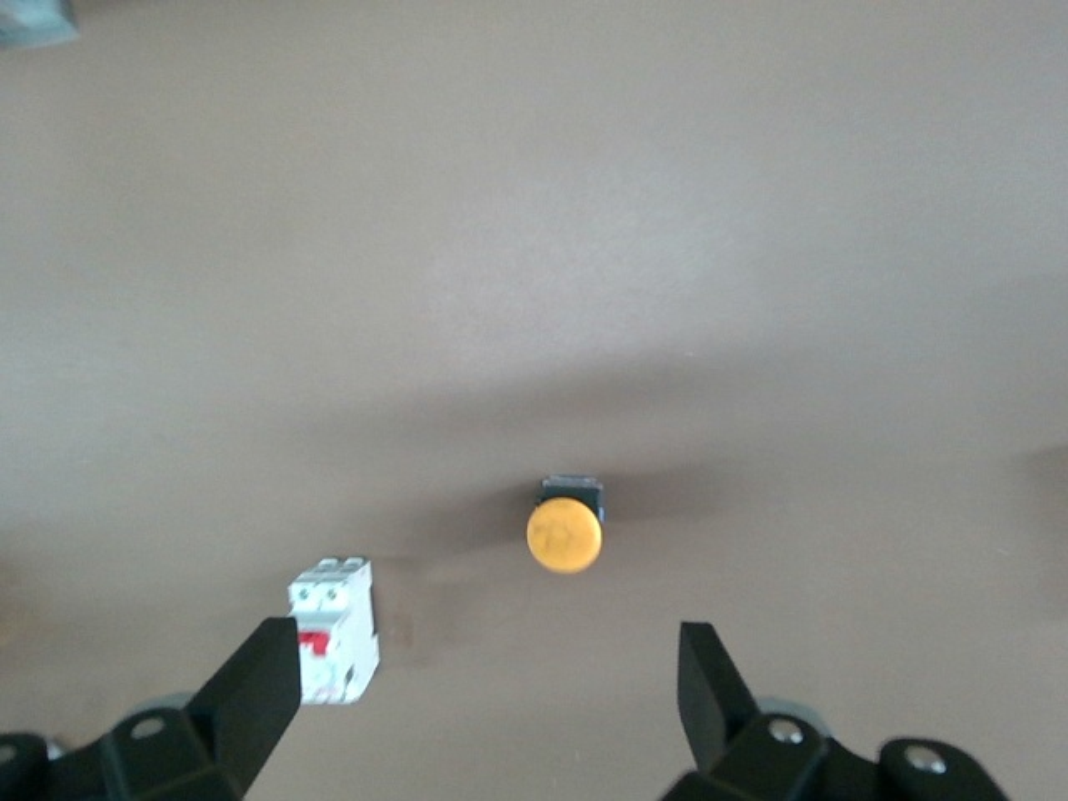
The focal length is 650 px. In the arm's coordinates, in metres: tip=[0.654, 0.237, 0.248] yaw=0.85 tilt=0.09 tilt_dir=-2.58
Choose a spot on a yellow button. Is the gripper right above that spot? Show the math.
Yellow button: pixel (561, 529)
Where the gripper would land: (552, 461)
Error right in the picture ≈ 0.009 m
Error up in the picture ≈ -0.023 m
Picture right, in the arm's axes = (cos(yaw), sin(yaw)) = (cos(0.85), sin(0.85)) = (0.660, 0.751)
Picture up, in the arm's axes = (-sin(yaw), cos(yaw)) = (-0.751, 0.660)
Move = error right · picture right + error up · picture up = 0.009 · (0.660, 0.751) + (-0.023) · (-0.751, 0.660) = (0.023, -0.008) m
New position = tip + move = (0.654, 0.237) + (0.023, -0.008) = (0.677, 0.229) m
Distance to move = √(0.023² + (-0.008)²) = 0.024 m
Lined up (within 0.02 m)? 0.024 ≥ 0.02, so no
